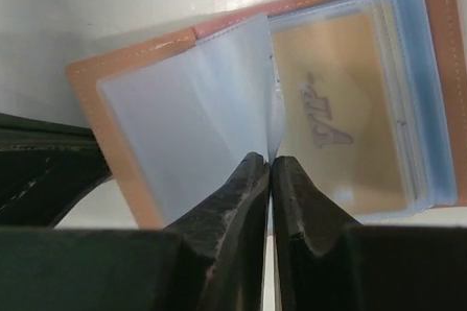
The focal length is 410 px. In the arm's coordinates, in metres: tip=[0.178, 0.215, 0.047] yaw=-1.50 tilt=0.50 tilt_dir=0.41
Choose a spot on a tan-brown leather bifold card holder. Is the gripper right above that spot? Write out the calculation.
Tan-brown leather bifold card holder: pixel (341, 76)
Going straight down, the gripper lands at: (285, 132)
Offset right in the image: about 0.022 m
Offset up in the image: about 0.025 m
Image right, in the arm's axes = (cos(yaw), sin(yaw)) = (cos(-1.50), sin(-1.50)) = (0.071, -0.997)
Image up, in the arm's axes = (-sin(yaw), cos(yaw)) = (0.997, 0.071)
Move = offset right * image right + offset up * image up = 0.022 * (0.071, -0.997) + 0.025 * (0.997, 0.071) = (0.026, -0.020) m
Target = tip + move = (0.178, 0.215) + (0.026, -0.020) = (0.204, 0.195) m
Length of the move = sqrt(0.026^2 + (-0.020)^2) = 0.033 m
Lined up (within 0.02 m)? 0.033 >= 0.02, so no
